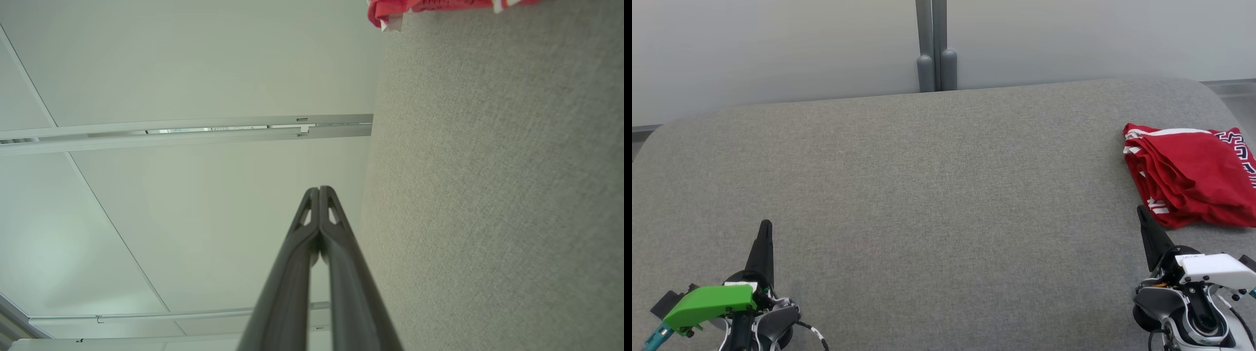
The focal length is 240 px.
> depth from camera for point x=460, y=222
Approximately 19.3cm
> depth from camera for point x=344, y=179
Approximately 85.6cm
> depth from camera for point x=446, y=23
Approximately 19.9cm
> depth from camera for point x=112, y=165
Approximately 73.6cm
> depth from camera for point x=456, y=292
Approximately 20.0cm
> depth from camera for point x=553, y=244
Approximately 12.3cm
> From where this photo was taken, how far away is point x=180, y=98?
Approximately 68.0cm
